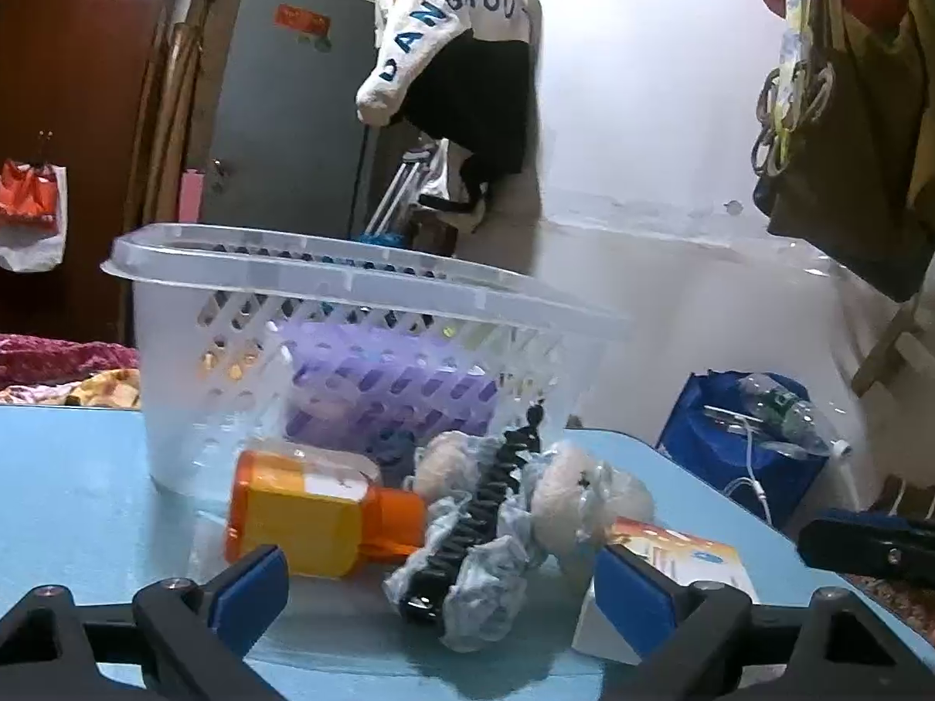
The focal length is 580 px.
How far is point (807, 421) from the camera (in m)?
0.692
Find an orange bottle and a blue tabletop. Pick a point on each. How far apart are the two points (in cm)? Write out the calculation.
Orange bottle: pixel (302, 522), depth ≈ 20.8 cm
Blue tabletop: pixel (15, 491), depth ≈ 23.8 cm
Offset in the image plane ≈ 16.9 cm
Depth offset = 23.8 − 20.8 = 3.0 cm
Total distance = √(offset in the image plane² + depth offset²) = √(16.9² + 3.0²) = 17.2 cm
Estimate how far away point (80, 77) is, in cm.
163.2
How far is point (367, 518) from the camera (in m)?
0.220
